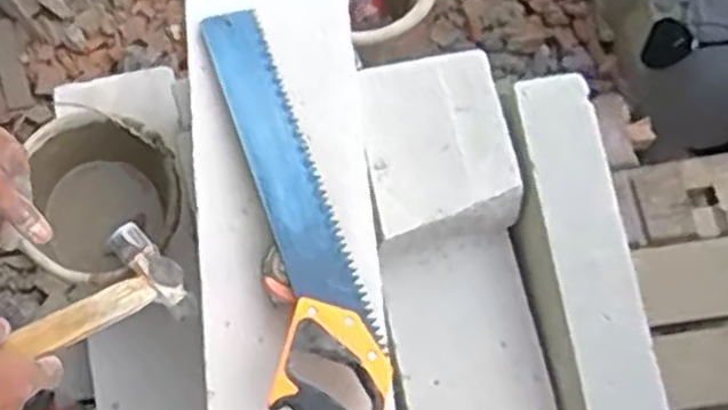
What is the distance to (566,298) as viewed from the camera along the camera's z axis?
122.3 centimetres

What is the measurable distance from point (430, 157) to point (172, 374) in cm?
49.6

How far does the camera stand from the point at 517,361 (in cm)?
123.8

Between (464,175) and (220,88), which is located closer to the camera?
(220,88)

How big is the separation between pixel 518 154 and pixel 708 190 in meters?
0.387

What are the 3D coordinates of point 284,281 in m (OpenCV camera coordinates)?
(-0.087, 0.082, 0.896)

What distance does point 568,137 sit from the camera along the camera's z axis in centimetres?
125.9

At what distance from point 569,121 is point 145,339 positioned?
687 mm

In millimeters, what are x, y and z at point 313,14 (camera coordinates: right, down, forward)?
(-68, -234, 1089)

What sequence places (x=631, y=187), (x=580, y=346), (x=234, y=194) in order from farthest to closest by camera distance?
(x=631, y=187), (x=580, y=346), (x=234, y=194)

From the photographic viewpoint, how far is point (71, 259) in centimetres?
111.9

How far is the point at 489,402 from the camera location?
1.207m

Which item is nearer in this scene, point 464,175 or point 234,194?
point 234,194

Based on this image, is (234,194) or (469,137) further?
(469,137)

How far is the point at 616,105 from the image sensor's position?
1.594 meters

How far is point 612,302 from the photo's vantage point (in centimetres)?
120.0

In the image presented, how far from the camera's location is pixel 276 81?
3.357 feet

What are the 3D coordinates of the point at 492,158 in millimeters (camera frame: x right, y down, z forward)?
(173, -61, 1253)

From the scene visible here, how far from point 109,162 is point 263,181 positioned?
353mm

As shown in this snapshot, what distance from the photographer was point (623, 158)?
1.531 meters

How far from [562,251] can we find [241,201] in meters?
0.503

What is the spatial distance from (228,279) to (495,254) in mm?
491

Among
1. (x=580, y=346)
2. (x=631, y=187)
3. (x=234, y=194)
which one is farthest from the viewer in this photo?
(x=631, y=187)
